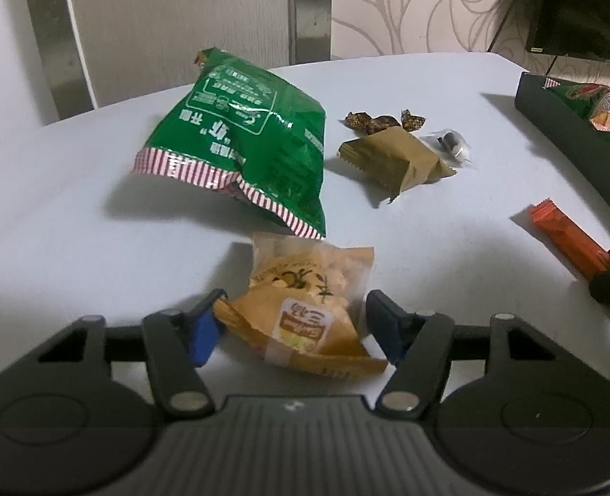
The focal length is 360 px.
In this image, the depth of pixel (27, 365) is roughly 6 centimeters.
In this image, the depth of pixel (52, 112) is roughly 41 centimeters.
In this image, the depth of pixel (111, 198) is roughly 22 centimeters.
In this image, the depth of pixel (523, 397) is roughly 6 centimeters.
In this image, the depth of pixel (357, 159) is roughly 23 centimeters.
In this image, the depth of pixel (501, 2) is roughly 53 centimeters.
